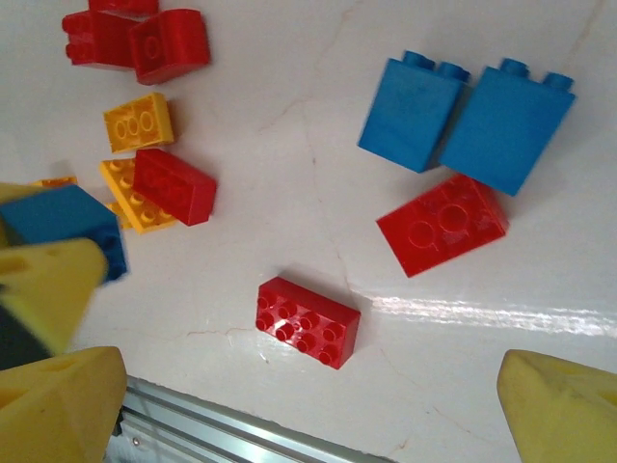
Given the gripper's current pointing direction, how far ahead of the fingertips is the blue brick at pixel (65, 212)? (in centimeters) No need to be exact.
The remaining forward travel before the fingers are even with the blue brick at pixel (65, 212) is 7 cm.
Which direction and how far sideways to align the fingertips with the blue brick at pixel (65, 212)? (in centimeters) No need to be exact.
Seen from the wrist camera, the blue brick at pixel (65, 212) is offset from the fingertips by 10 cm to the left.
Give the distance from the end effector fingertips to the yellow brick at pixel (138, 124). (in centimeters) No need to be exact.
The straight-line distance between the gripper tips and the yellow brick at pixel (138, 124) is 23 cm.
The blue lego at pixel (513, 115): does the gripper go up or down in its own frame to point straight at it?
To aim directly at the blue lego at pixel (513, 115), the end effector must shift, in its own frame, up.
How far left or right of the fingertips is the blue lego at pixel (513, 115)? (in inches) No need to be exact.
The left/right gap between the gripper fingers and the blue lego at pixel (513, 115) measures 3 in to the right.
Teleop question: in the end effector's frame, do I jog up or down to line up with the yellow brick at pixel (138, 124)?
For pointing at the yellow brick at pixel (138, 124), the required vertical shift in gripper coordinates is up.
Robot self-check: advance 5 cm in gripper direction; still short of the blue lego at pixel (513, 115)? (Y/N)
Y
